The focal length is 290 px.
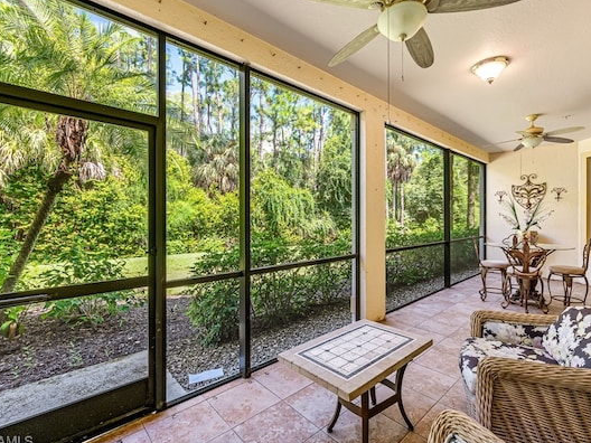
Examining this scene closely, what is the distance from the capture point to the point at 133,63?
6.79 feet

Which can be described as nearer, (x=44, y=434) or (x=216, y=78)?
(x=44, y=434)

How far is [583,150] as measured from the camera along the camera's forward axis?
5073 mm

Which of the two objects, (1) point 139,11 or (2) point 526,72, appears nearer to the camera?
(1) point 139,11

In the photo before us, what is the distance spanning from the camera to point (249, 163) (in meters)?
2.50

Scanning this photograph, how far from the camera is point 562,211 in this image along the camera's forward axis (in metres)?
5.44

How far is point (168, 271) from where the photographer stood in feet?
7.13

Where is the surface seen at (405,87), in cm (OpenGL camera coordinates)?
(125, 151, -323)

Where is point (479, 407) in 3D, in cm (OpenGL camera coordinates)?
(93, -94, -144)

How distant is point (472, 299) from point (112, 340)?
4.61 meters

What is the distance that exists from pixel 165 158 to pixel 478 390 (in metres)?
2.34

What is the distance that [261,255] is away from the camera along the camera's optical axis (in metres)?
2.72

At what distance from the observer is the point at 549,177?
5.59 metres

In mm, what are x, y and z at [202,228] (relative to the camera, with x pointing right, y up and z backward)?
(-736, -56, -2404)

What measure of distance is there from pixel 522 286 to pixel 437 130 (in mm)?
2664

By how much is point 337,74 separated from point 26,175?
2.62m

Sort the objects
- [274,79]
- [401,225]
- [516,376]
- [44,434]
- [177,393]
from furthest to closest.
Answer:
[401,225], [274,79], [177,393], [44,434], [516,376]

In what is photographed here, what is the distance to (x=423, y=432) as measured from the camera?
5.89ft

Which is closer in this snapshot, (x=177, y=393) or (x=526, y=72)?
(x=177, y=393)

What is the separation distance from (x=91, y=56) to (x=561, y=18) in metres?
3.21

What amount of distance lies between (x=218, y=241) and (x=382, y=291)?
7.22 ft

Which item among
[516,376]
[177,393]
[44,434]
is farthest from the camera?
[177,393]

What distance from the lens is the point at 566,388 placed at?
126cm
